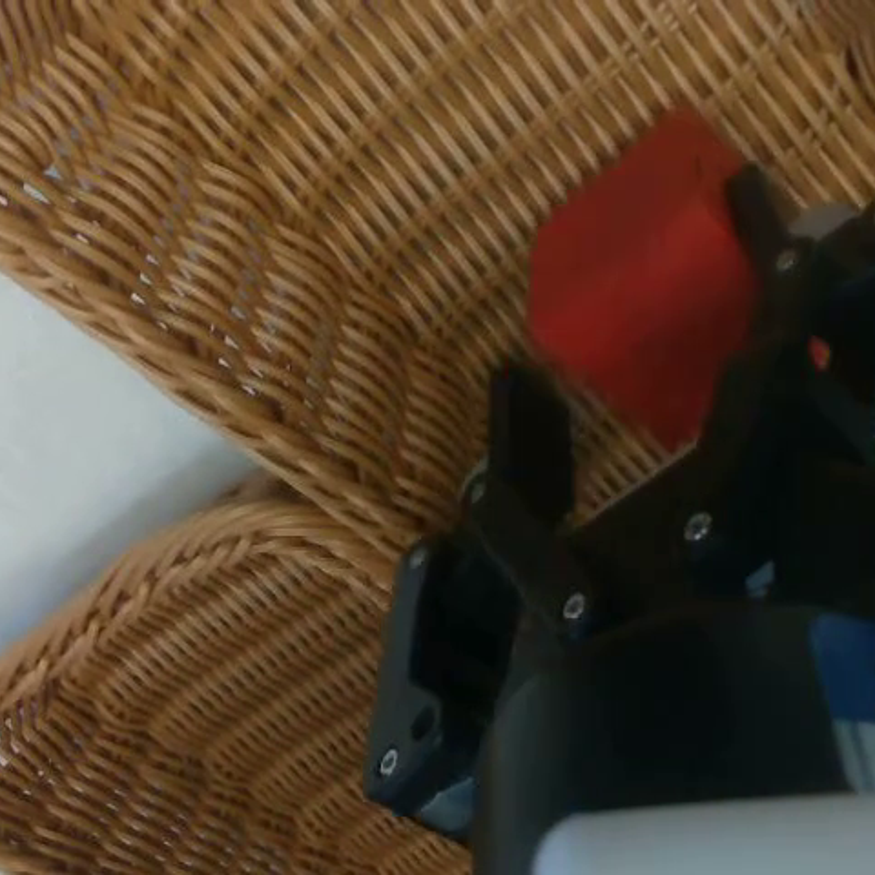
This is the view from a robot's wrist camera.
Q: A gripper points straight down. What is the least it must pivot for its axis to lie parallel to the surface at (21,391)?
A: ~90°.
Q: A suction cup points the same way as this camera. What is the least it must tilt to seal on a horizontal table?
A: ~38°.
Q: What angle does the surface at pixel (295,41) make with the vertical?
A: ~87°.
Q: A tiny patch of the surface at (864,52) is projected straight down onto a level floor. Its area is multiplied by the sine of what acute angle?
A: ~21°.
